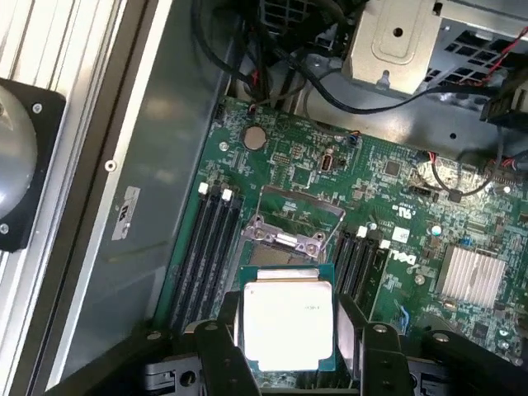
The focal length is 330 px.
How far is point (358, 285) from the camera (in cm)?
28.0
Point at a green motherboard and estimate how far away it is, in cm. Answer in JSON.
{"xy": [380, 181], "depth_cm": 28.4}
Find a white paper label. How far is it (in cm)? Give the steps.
Position in the image: (127, 209)
Opposite edges: (118, 239), (133, 186)
Apparent size = sqrt((133 - 118)**2 + (239 - 186)**2) = 55 px
Real size ~ 3.1 cm
Distance = focal length * real size / apparent size = 330 * 3.1 / 55 = 18.6 cm
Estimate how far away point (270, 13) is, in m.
0.26
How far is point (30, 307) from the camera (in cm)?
32.1
